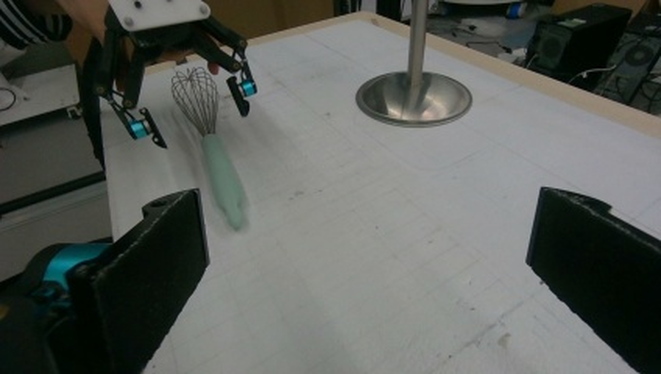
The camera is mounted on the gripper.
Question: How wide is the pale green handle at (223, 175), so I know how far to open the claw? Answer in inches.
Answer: 1.0 inches

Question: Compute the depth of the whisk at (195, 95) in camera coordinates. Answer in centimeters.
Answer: 48.7 centimeters

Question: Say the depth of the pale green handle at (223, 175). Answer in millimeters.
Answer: 320 millimeters

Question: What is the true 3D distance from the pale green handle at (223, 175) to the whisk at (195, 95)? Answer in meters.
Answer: 0.227 meters

